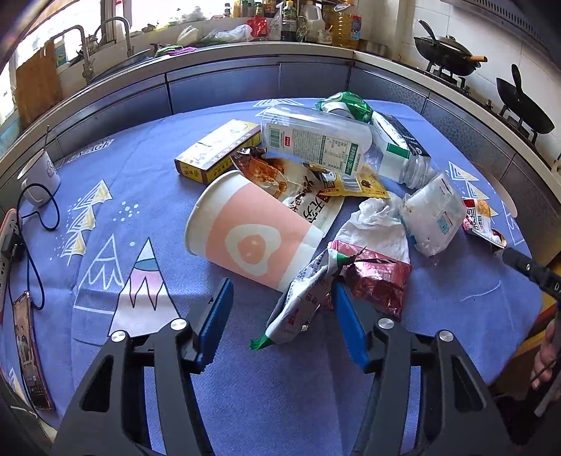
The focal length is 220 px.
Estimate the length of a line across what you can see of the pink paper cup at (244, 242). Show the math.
True size ≈ 6.0 cm
Edges: (226, 268), (276, 199)
Size in the image = √((276 − 226)² + (268 − 199)²) = 85 px
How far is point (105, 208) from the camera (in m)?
0.22
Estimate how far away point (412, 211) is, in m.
0.18
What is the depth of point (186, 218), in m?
0.21
